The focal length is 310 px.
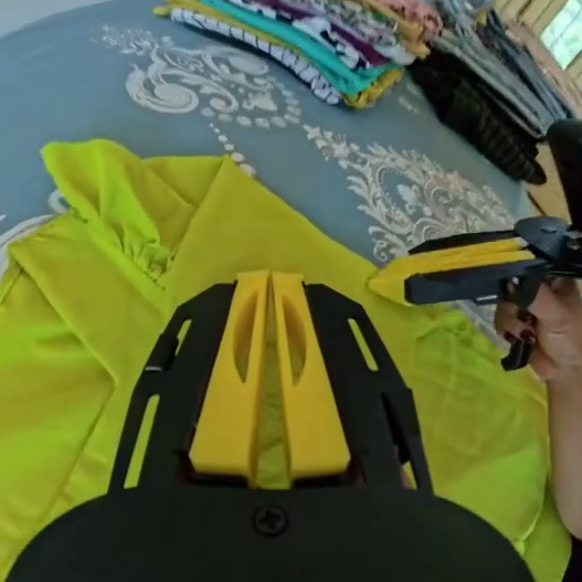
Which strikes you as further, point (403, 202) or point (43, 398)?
point (403, 202)

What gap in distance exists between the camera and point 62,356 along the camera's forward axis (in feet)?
0.523

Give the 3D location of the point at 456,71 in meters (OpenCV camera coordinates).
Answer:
(0.421, -0.541, 0.596)

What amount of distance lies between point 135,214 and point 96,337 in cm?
8.8

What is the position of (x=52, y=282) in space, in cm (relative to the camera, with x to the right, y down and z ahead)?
(-16.2, -0.6, 17.3)

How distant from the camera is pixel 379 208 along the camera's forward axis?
0.363 m

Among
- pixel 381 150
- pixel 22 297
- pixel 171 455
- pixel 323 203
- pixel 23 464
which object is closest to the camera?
pixel 171 455

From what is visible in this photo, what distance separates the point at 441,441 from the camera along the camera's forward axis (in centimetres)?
25.2

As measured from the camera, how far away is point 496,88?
0.563 m

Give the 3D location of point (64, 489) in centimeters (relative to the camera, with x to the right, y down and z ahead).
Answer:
(-12.2, 11.0, 12.1)

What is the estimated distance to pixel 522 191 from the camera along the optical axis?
666 millimetres

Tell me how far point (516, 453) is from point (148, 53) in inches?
27.54

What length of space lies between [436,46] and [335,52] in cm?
48.6

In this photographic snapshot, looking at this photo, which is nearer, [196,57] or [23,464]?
[23,464]

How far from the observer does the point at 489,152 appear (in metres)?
0.616

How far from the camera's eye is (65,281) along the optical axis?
17.8 cm

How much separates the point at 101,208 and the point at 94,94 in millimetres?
210

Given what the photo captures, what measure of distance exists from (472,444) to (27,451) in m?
0.364

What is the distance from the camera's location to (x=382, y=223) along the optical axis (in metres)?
0.352

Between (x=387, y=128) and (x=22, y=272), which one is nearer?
(x=22, y=272)

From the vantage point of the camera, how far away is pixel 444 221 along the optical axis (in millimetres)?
415

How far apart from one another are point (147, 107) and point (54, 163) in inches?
6.49

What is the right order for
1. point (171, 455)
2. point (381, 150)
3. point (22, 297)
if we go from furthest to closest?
point (381, 150)
point (22, 297)
point (171, 455)
